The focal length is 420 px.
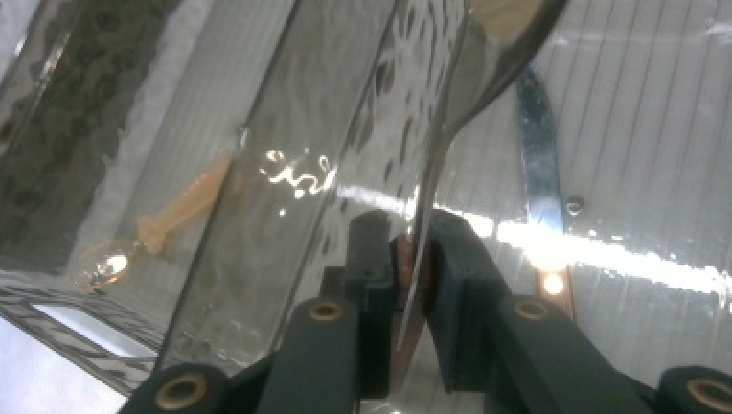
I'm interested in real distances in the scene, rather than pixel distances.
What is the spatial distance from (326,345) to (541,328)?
33mm

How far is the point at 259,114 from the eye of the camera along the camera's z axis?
6.67 inches

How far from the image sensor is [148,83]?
0.931ft

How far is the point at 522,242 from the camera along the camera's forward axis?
0.607 ft

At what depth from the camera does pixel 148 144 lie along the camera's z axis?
291 mm

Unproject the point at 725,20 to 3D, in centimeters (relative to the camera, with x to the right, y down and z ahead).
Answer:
(15.7, -8.1, 18.1)

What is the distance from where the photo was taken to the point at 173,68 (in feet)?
0.97

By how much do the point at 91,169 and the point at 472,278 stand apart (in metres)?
0.29

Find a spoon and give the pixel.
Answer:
(462, 100)

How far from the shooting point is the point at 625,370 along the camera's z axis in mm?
159

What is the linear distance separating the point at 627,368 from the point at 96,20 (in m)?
0.34

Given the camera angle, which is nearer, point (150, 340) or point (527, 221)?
point (527, 221)

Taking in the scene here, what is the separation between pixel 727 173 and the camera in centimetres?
16.5

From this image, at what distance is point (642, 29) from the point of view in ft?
0.63

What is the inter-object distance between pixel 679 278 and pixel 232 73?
0.27 metres

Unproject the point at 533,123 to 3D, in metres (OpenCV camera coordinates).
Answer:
(0.080, -0.040, 0.198)

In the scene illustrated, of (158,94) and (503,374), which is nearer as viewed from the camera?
(503,374)

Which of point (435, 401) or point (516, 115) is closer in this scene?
point (435, 401)
